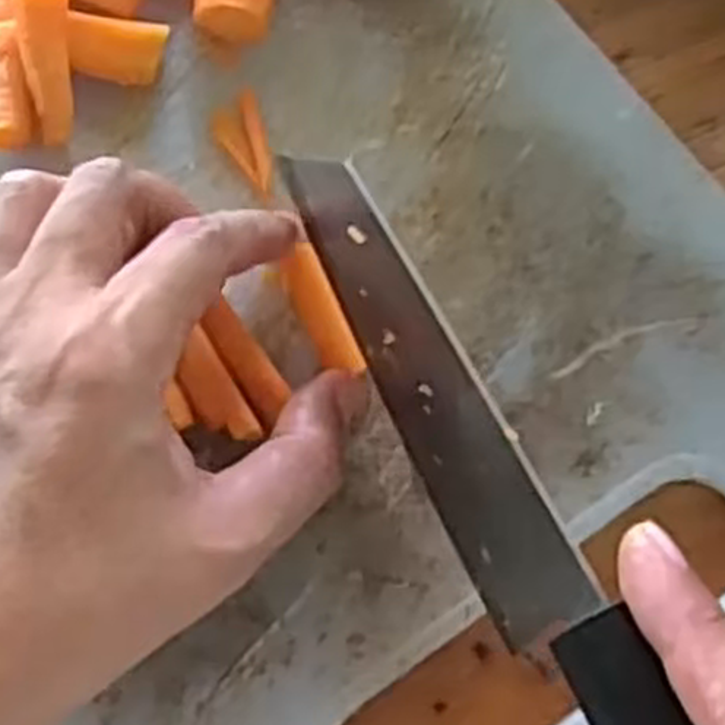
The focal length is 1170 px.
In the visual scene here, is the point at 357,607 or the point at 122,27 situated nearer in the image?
the point at 357,607

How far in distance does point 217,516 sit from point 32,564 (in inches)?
1.84

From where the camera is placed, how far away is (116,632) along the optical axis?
0.853 ft

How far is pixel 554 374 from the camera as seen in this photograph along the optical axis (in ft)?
1.093

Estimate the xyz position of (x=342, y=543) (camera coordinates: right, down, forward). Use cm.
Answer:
(-0.6, 4.8, 31.4)

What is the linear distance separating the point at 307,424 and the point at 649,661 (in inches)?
4.04

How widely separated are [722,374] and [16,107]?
0.710 ft

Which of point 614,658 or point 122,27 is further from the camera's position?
point 122,27

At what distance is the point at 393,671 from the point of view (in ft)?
0.997

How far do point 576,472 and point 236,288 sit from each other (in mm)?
108

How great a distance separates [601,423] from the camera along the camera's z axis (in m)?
0.330

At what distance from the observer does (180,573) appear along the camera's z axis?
0.267 m

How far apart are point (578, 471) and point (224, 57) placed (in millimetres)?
163

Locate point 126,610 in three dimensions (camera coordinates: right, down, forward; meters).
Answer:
(-0.053, 0.055, 0.261)

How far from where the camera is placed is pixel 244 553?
277 millimetres

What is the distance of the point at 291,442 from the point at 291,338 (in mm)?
48

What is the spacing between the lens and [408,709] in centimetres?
31.0

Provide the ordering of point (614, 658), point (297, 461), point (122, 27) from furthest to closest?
point (122, 27)
point (297, 461)
point (614, 658)

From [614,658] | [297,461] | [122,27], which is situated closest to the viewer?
[614,658]

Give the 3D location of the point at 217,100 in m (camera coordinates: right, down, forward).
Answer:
(-0.044, -0.080, 0.353)

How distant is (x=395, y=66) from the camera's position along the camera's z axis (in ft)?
1.187

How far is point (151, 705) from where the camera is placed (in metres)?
0.295
